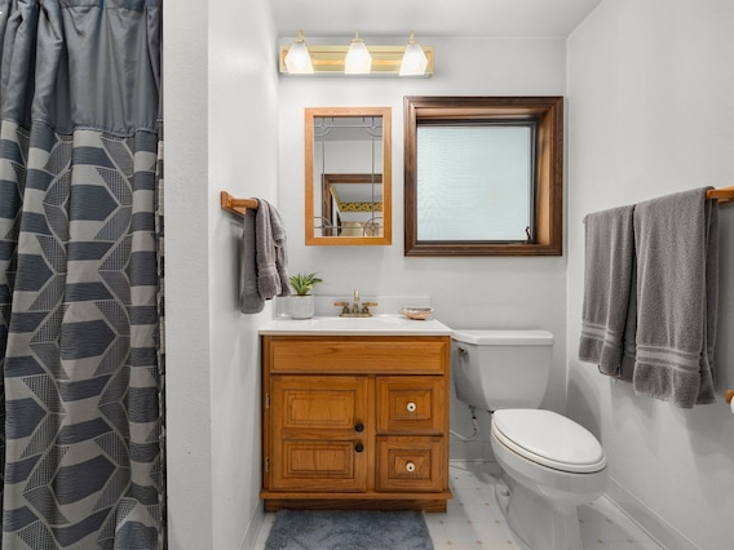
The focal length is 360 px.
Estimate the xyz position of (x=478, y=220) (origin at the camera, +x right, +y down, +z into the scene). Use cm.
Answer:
(67, -33, 220)

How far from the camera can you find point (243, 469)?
1332mm

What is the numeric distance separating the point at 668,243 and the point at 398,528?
1.54m

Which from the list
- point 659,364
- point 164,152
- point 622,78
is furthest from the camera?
point 622,78

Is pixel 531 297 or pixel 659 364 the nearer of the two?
pixel 659 364

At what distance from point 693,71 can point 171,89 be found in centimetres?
180

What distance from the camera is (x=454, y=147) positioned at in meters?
2.18

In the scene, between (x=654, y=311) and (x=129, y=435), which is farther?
(x=654, y=311)

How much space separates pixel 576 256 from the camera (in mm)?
2040

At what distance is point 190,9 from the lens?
1005mm

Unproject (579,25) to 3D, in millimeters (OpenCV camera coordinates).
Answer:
(1158, -1367, 2001)

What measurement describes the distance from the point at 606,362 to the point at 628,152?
0.95 metres

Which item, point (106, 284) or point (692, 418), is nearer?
point (106, 284)

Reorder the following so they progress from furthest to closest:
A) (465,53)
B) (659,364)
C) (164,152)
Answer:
(465,53), (659,364), (164,152)

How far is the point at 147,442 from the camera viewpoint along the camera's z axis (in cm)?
108

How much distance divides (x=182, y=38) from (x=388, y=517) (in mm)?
1955

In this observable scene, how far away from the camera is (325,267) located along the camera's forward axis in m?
2.09

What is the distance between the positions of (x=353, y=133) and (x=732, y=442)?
2.03m

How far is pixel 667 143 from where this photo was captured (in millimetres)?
1473

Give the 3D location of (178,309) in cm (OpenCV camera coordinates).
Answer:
(-55, 10, 103)

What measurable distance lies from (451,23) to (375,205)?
3.46 feet

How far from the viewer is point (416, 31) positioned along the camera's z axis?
2.02 metres

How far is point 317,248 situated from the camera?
6.84 ft
